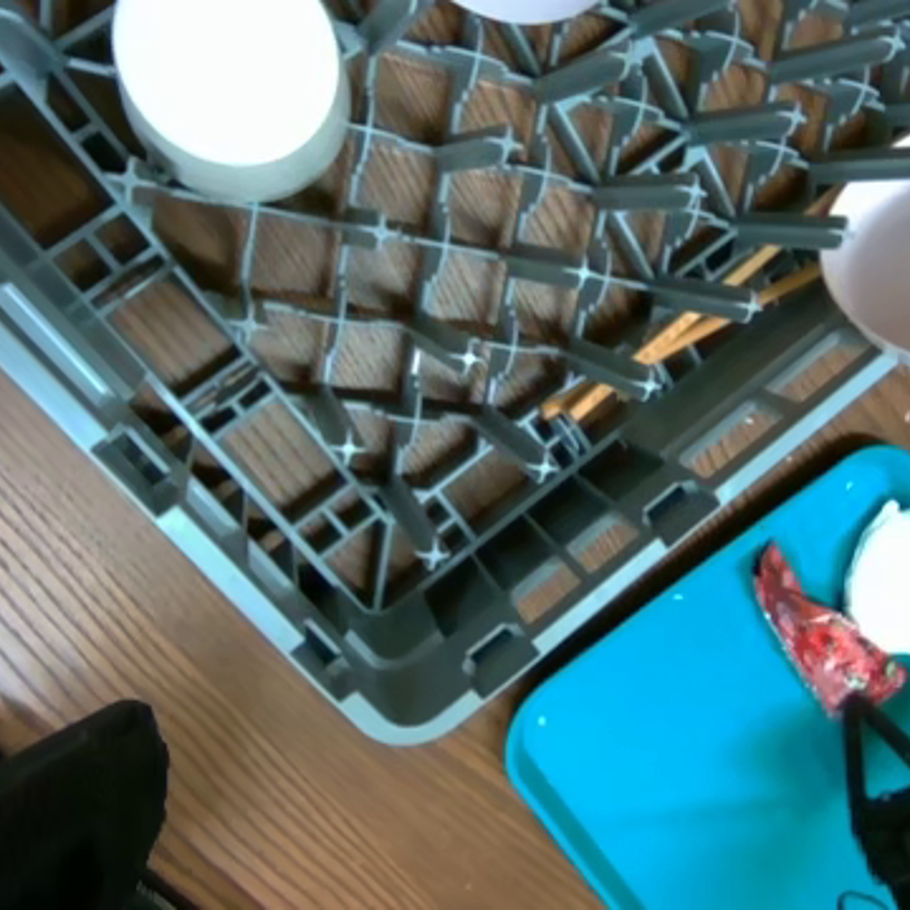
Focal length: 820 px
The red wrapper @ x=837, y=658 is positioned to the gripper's right.
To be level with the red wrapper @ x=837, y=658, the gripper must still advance 12.7 in.
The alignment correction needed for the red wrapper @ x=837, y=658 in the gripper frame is 6.6 in right and 10.1 in down.
